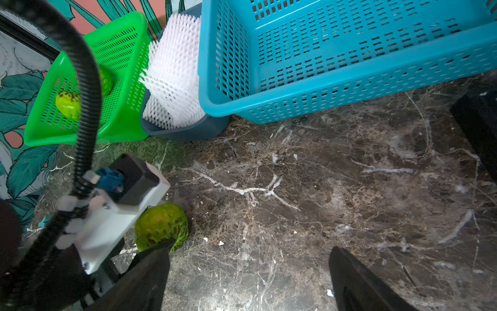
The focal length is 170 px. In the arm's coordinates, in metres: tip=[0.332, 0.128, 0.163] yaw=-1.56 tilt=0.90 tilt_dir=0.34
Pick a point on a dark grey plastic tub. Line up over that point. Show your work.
Dark grey plastic tub: at (185, 133)
Going straight down, the gripper lands at: (291, 243)
Offset right in the image ≈ -0.144 m
Offset up in the image ≈ 0.150 m
Image right, in the arm's axes = (cos(yaw), sin(yaw)) = (cos(-1.56), sin(-1.56)) = (0.011, -1.000)
Image up, in the arm's axes = (-sin(yaw), cos(yaw)) = (1.000, 0.011)
Move = offset right * image right + offset up * image up = -0.144 * (0.011, -1.000) + 0.150 * (1.000, 0.011) = (0.148, 0.146) m
New position = tip + move = (0.332, 0.128) + (0.148, 0.146) = (0.480, 0.274) m
Length of the move = sqrt(0.148^2 + 0.146^2) = 0.208 m
Already lined up (within 0.02 m)? 0.208 >= 0.02, so no
